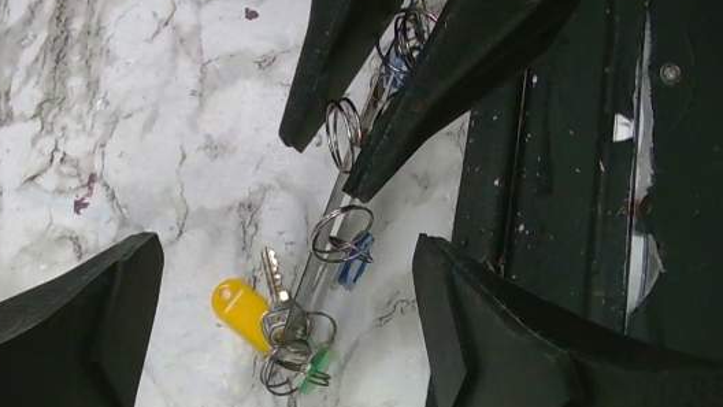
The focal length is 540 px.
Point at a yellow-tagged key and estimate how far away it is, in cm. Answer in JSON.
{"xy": [238, 304], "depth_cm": 28.3}
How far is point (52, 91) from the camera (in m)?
0.325
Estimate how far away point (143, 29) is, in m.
0.332
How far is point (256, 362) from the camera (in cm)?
28.2
